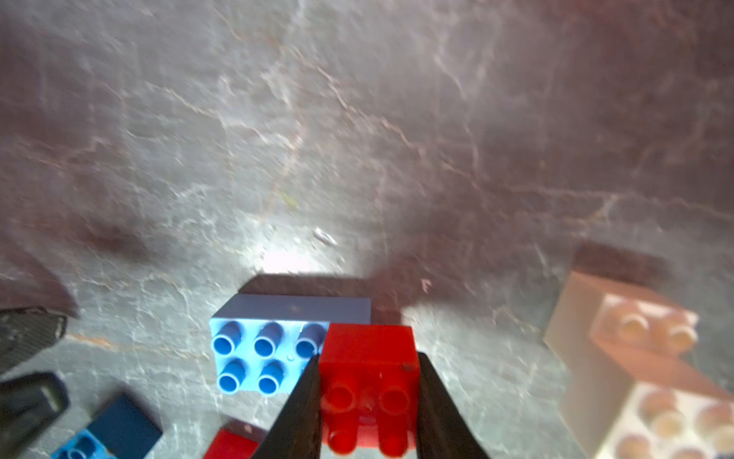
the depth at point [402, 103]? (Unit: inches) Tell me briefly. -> I'd say 3.8 inches.
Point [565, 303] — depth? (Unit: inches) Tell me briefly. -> Roughly 4.1 inches from the viewpoint.
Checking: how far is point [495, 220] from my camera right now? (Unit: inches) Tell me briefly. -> Roughly 4.1 inches from the viewpoint.
